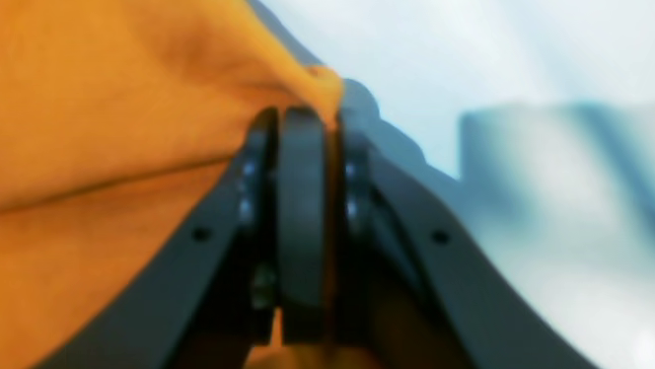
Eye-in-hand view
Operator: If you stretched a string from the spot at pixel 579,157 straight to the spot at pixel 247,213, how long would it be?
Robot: 6.9 cm
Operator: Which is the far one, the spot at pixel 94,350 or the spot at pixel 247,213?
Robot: The spot at pixel 247,213
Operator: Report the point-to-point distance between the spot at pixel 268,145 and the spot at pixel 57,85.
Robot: 7.1 cm
